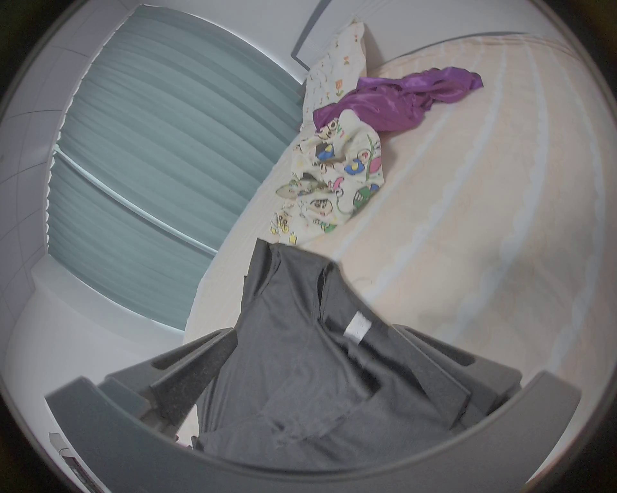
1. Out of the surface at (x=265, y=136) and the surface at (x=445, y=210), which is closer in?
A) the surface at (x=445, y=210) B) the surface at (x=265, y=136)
A) the surface at (x=445, y=210)
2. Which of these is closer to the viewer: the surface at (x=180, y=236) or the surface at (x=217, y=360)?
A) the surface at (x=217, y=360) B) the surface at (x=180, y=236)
A) the surface at (x=217, y=360)
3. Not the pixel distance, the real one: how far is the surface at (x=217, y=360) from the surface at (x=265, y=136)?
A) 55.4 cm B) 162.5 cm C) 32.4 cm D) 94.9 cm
B) 162.5 cm
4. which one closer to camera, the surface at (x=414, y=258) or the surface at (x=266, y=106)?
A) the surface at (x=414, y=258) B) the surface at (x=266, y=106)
A) the surface at (x=414, y=258)
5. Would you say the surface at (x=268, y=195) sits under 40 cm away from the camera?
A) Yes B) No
B) No
